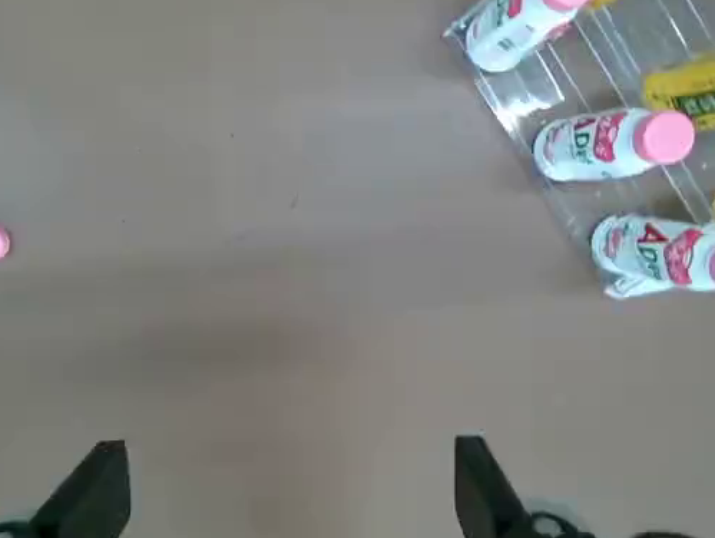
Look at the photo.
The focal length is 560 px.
If I'm looking through this camera, how far away is point (678, 253), in millimetres? Return JSON. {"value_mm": 490}
distance camera point (503, 204)
(in millimetres) Return JSON. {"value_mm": 627}
What's the depth of point (334, 474) in this frame, in millimetres? Return JSON. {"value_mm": 668}
Is distance camera to point (258, 376) smaller than 300 mm? Return JSON. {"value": false}
Which has the larger distance to the camera, point (549, 425) or point (336, 3)? Return JSON. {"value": "point (549, 425)"}
Any idea how far point (678, 253) is from point (258, 376), in millimetres? Return JSON. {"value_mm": 442}
